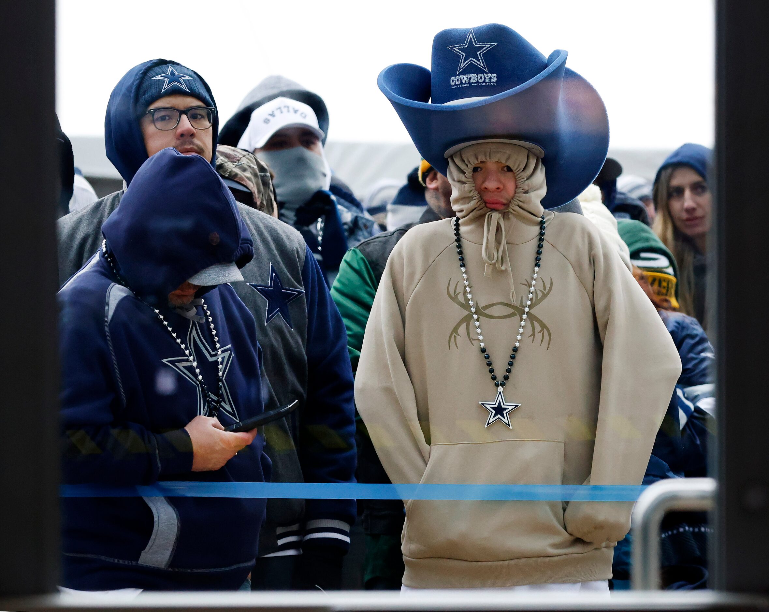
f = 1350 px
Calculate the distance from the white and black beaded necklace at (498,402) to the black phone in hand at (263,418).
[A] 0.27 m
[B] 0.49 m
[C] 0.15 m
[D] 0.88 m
B
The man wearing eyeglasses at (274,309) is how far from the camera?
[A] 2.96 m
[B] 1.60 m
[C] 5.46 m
A
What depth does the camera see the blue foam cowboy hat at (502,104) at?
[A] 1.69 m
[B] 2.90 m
B
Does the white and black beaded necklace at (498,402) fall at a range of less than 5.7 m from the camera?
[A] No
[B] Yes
B
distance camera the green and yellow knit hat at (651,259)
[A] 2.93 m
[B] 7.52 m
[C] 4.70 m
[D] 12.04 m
A
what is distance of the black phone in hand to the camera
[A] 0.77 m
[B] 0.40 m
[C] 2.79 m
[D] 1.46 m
C
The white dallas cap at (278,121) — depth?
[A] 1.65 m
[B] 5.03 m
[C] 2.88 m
C
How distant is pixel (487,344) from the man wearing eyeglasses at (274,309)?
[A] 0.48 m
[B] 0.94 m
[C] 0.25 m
A
